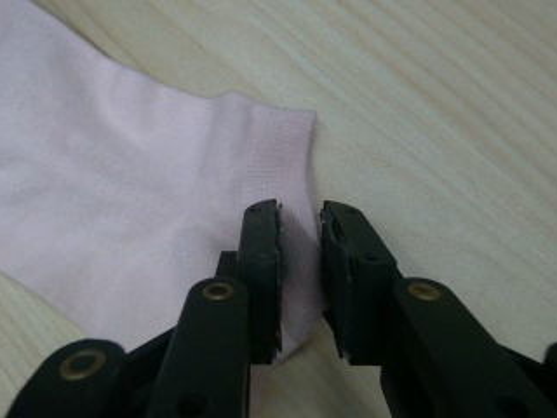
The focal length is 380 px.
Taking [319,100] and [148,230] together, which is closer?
[148,230]

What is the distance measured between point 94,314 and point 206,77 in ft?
0.267

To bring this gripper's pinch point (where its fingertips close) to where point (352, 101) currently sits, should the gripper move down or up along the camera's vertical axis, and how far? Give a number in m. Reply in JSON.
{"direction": "up", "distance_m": 0.042}

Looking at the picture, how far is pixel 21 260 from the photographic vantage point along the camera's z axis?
0.370ft

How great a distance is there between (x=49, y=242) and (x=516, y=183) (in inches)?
5.79

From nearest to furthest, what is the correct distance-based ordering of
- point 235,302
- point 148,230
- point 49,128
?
point 235,302 → point 148,230 → point 49,128

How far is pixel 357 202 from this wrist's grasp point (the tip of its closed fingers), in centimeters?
2.2

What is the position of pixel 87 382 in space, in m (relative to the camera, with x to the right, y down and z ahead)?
(-0.027, 0.024, 0.052)

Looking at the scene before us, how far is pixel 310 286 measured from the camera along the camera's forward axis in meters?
0.091

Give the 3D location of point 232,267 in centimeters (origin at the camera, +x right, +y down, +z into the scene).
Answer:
(-1.0, 1.3, 8.2)

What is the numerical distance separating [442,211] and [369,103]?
1.65 inches

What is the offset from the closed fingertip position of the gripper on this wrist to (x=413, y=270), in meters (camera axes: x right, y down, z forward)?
(0.035, 0.012, 0.002)

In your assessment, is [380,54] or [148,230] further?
[380,54]

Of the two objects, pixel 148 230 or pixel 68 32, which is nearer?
pixel 148 230

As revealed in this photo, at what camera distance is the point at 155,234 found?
94mm

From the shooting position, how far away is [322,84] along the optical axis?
127mm

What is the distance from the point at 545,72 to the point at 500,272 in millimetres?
71

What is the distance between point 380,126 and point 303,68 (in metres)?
0.032

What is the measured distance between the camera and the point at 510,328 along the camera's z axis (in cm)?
11.2

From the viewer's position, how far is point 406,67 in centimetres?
12.9

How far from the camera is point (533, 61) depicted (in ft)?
0.427

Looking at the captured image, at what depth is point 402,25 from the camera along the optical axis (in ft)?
0.434

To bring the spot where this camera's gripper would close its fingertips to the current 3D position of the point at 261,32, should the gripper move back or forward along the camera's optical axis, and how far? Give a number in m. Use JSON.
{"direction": "forward", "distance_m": 0.018}

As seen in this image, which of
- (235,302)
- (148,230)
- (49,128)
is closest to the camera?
(235,302)

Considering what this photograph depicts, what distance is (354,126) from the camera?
12.4 cm

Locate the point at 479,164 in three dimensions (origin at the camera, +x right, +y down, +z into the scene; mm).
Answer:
(64, -14, 122)
